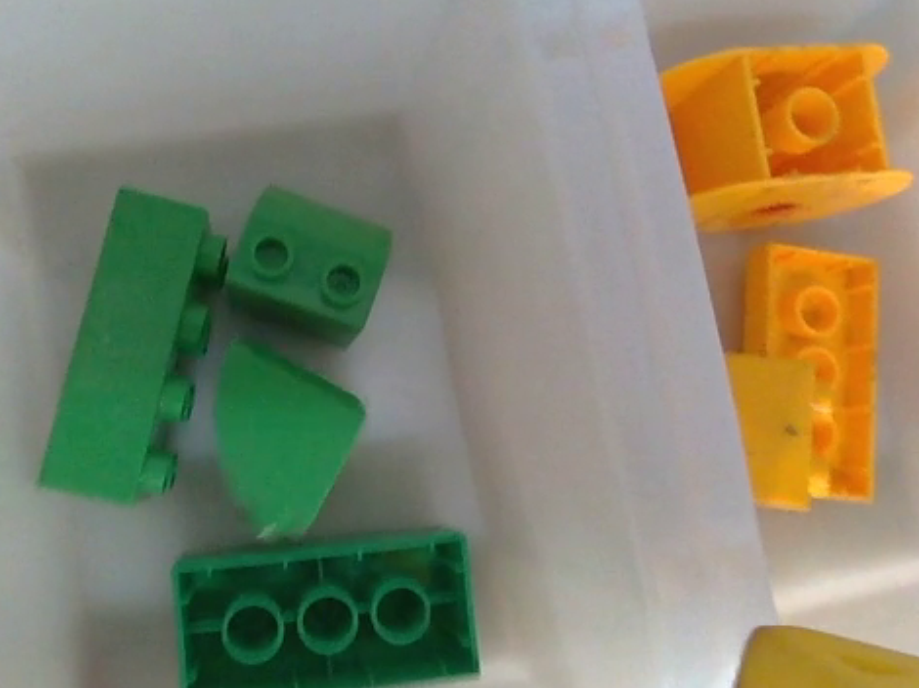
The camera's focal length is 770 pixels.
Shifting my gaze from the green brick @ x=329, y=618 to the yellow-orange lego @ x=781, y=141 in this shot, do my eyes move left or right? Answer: Right
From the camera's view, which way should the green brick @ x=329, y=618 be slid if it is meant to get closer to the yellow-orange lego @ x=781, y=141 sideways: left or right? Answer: Right
